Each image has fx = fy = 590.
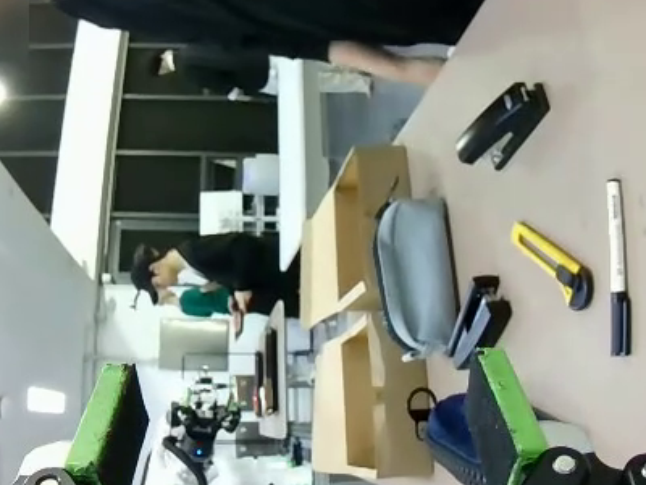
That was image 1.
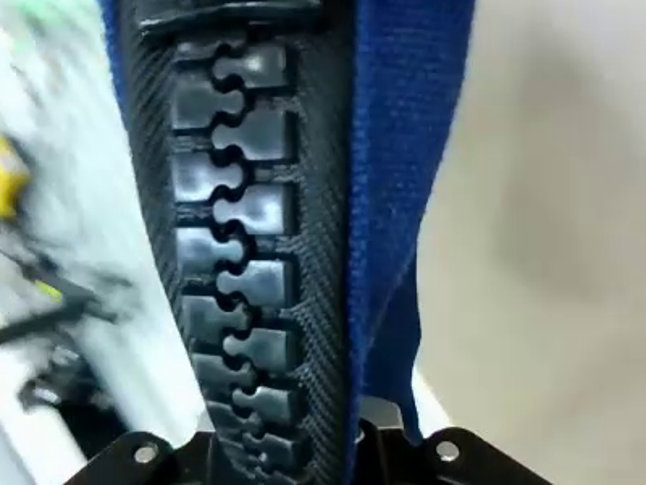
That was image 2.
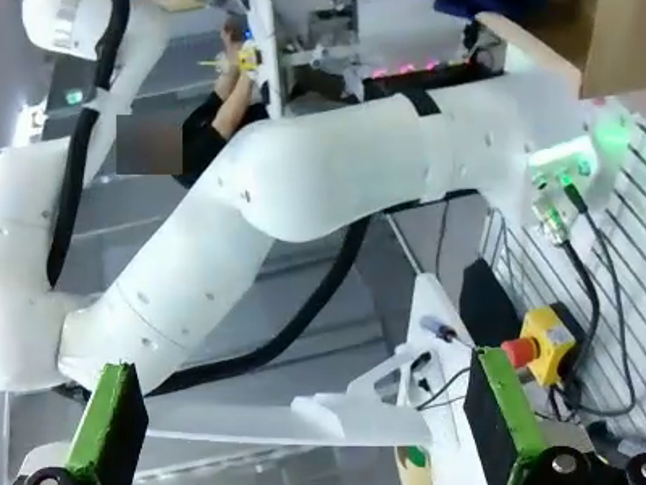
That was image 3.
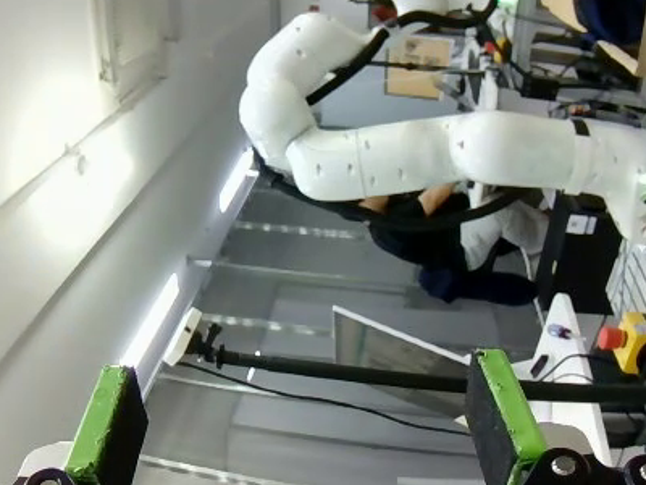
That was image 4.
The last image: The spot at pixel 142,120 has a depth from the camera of 3.2 m.
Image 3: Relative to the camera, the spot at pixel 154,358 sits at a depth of 0.6 m.
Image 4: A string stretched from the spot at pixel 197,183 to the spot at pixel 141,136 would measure 1.1 m.
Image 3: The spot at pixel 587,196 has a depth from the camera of 0.6 m.
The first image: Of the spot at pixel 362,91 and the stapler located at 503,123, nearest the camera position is the stapler located at 503,123.
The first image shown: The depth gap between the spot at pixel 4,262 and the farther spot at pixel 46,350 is 0.9 m.
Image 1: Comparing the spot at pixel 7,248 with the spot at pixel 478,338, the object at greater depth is the spot at pixel 7,248.
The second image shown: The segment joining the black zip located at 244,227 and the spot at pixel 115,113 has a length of 0.6 m.
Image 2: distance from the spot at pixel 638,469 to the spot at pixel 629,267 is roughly 0.1 m
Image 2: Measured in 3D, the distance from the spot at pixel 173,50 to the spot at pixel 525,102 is 0.2 m.
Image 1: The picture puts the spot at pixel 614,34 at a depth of 0.4 m.
